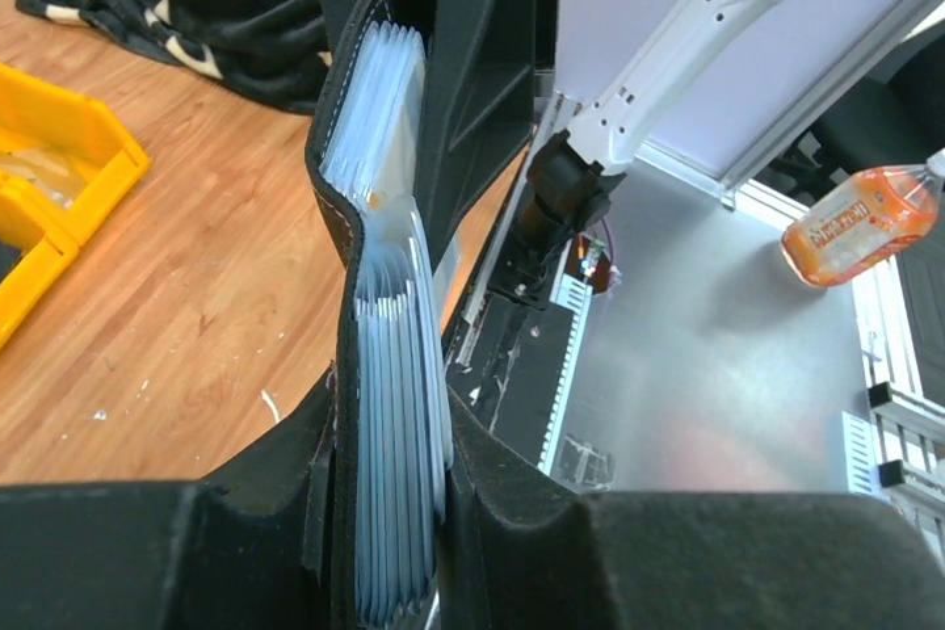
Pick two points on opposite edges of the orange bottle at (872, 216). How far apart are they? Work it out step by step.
True span ≈ 10.6 cm
Opposite edges: (849, 177), (893, 252)
Span in the image = √((893 - 849)² + (252 - 177)²) = 87 px
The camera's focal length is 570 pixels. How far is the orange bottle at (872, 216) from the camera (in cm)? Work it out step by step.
Depth = focal length · true span / span in the image = 570 · 10.6 / 87 = 69.4 cm
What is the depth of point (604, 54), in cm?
80.2
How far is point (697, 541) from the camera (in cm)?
3.3
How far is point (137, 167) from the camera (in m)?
0.550
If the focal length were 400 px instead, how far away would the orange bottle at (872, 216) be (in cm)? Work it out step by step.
Depth = focal length · true span / span in the image = 400 · 10.6 / 87 = 48.7 cm
